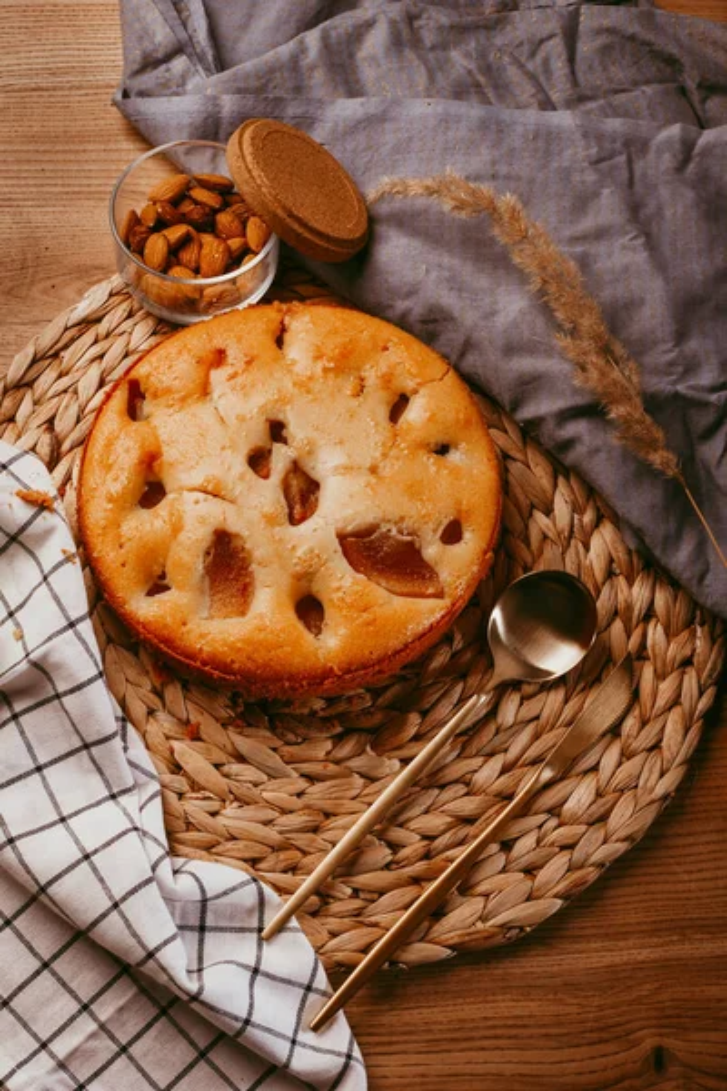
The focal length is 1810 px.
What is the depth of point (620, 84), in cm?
90.0
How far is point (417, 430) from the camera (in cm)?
79.7
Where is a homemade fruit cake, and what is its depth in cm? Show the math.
Location: (289, 497)
Edges: (79, 504), (500, 490)
Size in pixels = sqrt((500 - 79)**2 + (504 - 490)**2) = 421 px
Actual size ~ 18.3 cm
Depth = focal length * actual size / size in pixels = 1810 * 18.3 / 421 = 78.7 cm
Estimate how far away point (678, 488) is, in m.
0.83
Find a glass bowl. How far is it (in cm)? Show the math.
Location: (180, 288)
Edges: (146, 153), (215, 313)
Size in pixels = sqrt((215 - 146)**2 + (313 - 153)**2) = 174 px
Actual size ~ 8.1 cm
Depth = focal length * actual size / size in pixels = 1810 * 8.1 / 174 = 84.3 cm
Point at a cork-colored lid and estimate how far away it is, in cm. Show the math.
Location: (298, 190)
Edges: (239, 130), (358, 250)
Size in pixels = sqrt((358 - 239)**2 + (250 - 130)**2) = 169 px
Actual size ~ 7.7 cm
Depth = focal length * actual size / size in pixels = 1810 * 7.7 / 169 = 82.5 cm
